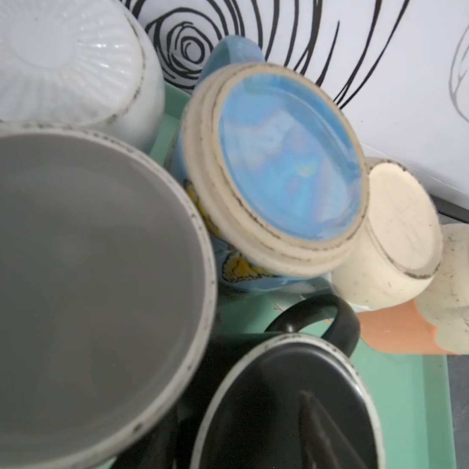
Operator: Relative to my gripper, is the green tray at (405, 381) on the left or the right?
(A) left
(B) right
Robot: (B) right
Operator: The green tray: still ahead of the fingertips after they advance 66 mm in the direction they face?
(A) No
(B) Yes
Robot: (B) Yes
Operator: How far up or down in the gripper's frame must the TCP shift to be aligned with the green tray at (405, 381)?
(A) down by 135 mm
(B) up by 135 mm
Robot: (A) down by 135 mm
